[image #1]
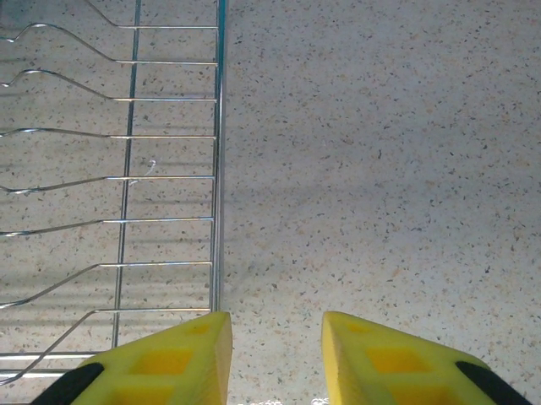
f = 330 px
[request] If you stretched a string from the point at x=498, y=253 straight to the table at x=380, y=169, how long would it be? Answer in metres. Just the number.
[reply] 0.110
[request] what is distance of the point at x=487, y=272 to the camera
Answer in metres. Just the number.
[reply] 0.248
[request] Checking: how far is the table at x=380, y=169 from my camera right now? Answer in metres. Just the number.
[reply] 0.262
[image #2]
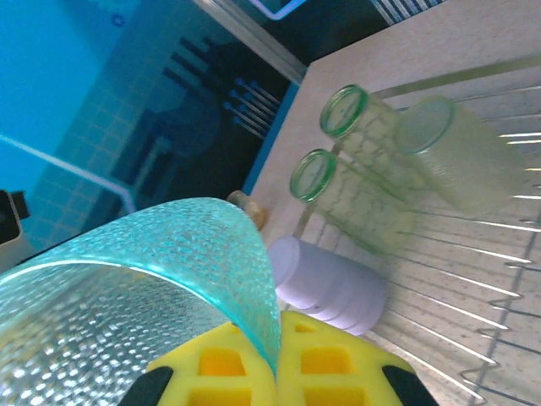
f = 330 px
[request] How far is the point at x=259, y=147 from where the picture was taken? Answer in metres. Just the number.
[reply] 0.907
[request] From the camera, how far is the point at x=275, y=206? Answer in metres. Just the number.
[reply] 0.698
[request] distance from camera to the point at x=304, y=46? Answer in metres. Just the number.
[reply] 0.837
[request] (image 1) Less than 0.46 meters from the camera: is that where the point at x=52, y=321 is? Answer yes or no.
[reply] Yes
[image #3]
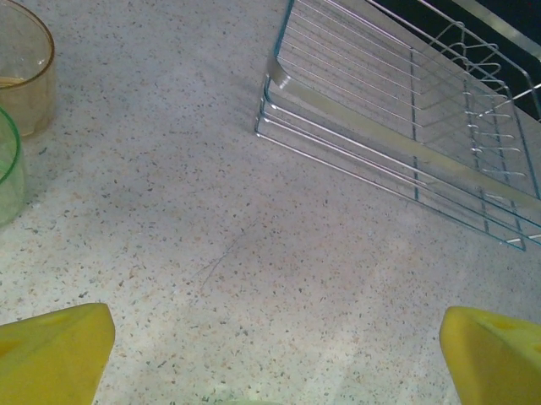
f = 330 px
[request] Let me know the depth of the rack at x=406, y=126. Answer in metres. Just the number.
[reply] 0.480
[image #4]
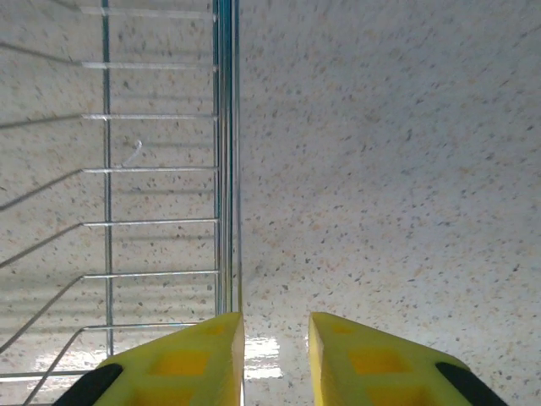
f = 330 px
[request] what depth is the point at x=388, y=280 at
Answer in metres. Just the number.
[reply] 0.224
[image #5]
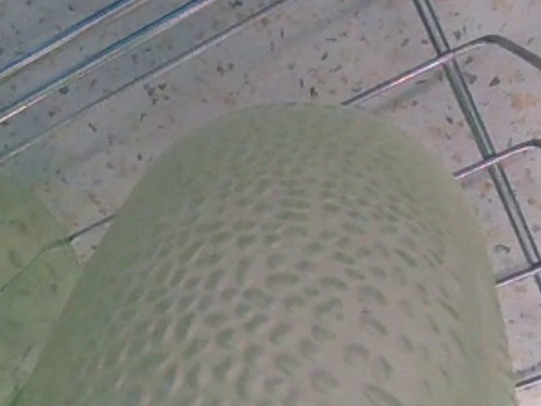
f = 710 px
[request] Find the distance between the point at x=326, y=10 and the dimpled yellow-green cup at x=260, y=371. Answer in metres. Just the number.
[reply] 0.162
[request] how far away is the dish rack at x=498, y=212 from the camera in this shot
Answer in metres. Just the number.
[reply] 0.218
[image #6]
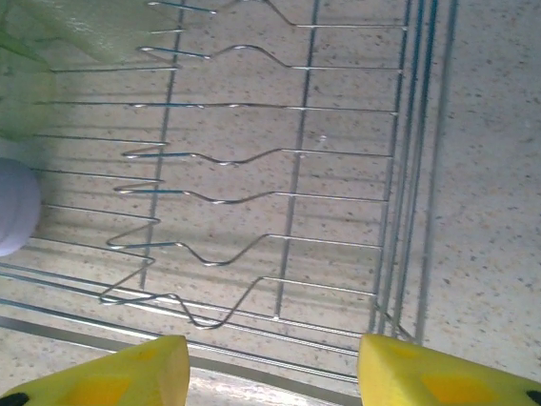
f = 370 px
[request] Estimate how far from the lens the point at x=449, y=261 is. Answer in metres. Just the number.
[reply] 0.253
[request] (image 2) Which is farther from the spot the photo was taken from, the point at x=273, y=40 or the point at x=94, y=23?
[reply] point at x=273, y=40
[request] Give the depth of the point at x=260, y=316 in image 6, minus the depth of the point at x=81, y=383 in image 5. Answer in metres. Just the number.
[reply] 0.211
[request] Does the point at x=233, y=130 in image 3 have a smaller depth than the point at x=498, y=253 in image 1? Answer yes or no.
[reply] No
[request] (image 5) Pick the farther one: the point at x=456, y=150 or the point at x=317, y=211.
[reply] point at x=456, y=150
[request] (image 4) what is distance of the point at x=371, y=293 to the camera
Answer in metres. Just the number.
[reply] 0.224
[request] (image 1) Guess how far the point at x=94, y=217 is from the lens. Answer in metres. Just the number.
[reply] 0.254
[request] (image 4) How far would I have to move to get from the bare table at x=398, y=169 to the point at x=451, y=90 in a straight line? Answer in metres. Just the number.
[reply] 0.066
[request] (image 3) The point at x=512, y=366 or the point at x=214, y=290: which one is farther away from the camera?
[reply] point at x=214, y=290
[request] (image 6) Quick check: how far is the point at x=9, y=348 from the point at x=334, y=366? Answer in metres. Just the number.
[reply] 0.307
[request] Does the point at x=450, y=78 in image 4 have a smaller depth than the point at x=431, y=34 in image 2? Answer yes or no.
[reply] Yes
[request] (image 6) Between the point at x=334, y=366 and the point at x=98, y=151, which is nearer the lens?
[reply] point at x=334, y=366
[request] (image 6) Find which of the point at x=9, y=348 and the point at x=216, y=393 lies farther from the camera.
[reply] point at x=9, y=348
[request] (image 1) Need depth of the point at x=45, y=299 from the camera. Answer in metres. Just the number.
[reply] 0.244
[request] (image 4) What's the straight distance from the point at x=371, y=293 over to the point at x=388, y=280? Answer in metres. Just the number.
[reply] 0.014
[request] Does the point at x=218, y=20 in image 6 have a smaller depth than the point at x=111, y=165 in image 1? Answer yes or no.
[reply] No
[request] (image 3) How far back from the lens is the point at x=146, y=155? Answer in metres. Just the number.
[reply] 0.296
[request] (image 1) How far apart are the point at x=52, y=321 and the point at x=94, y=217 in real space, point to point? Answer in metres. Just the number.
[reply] 0.081
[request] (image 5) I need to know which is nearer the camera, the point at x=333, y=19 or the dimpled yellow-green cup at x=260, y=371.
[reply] dimpled yellow-green cup at x=260, y=371
